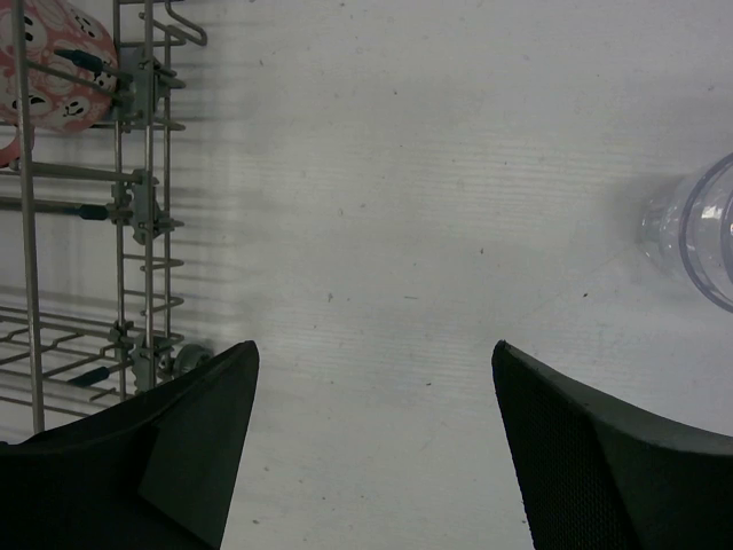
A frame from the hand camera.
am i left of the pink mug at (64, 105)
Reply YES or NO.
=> NO.
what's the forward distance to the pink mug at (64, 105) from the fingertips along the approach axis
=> Approx. 7.7 in.
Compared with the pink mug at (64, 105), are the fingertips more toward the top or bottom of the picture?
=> Bottom.
